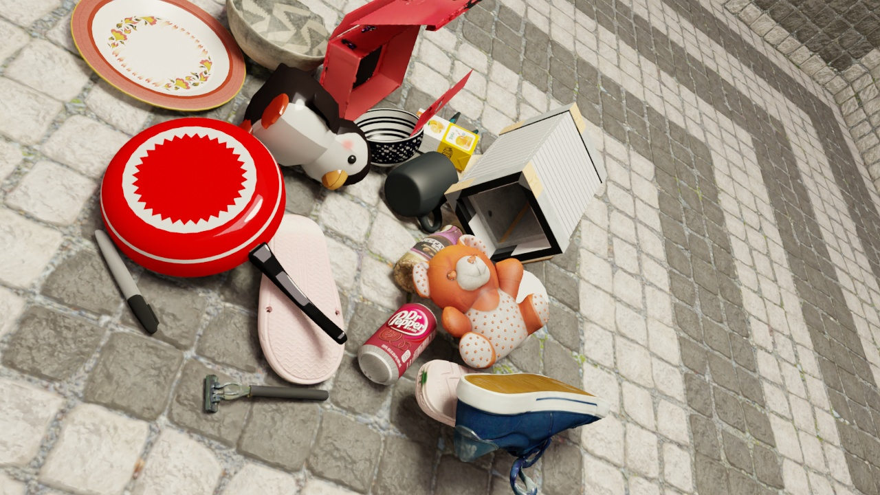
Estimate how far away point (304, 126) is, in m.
0.830
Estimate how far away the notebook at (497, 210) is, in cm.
113.3
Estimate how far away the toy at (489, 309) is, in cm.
86.1
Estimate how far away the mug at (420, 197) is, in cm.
100.0
